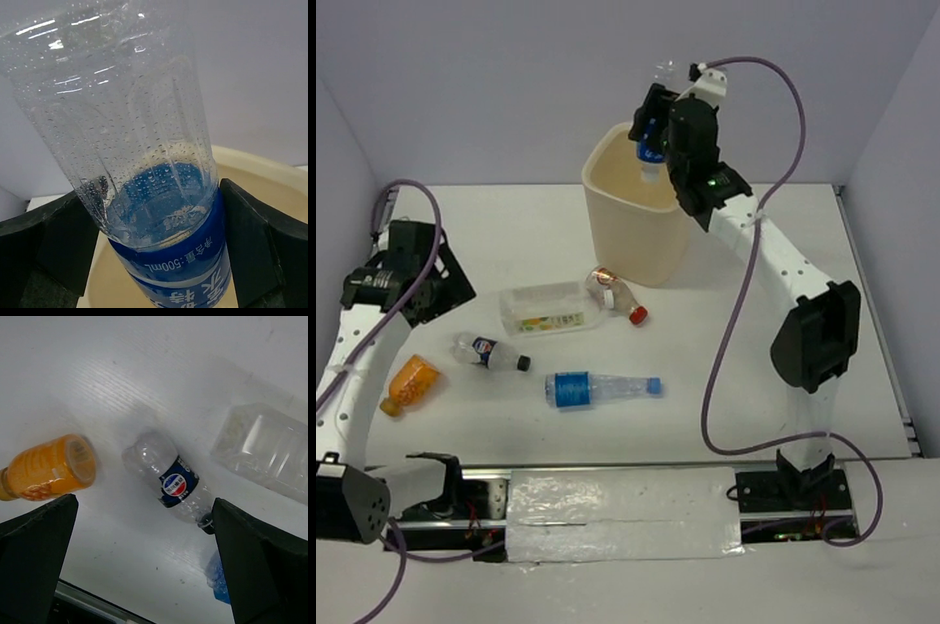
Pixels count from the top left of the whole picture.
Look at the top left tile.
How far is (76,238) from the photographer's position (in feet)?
0.359

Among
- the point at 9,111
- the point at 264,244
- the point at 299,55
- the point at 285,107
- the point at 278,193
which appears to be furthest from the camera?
the point at 9,111

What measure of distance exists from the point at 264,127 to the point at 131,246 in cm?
34.0

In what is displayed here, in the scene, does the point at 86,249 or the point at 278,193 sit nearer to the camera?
the point at 86,249

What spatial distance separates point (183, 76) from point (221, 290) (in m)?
0.259

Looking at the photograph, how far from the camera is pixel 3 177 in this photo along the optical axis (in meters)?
0.685

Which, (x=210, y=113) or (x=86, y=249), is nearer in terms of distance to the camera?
(x=86, y=249)

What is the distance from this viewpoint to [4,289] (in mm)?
68

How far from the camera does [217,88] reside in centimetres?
33.1

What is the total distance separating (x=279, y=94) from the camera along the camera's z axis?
323 millimetres

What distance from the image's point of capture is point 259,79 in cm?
30.7

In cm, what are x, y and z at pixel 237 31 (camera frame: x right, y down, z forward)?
(8.9, -13.0, 26.0)

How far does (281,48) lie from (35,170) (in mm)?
575

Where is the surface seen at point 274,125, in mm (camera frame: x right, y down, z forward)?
(187, -44, 376)

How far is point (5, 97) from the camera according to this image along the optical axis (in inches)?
16.11

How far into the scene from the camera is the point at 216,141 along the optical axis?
42.9 cm

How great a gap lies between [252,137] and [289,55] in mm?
159
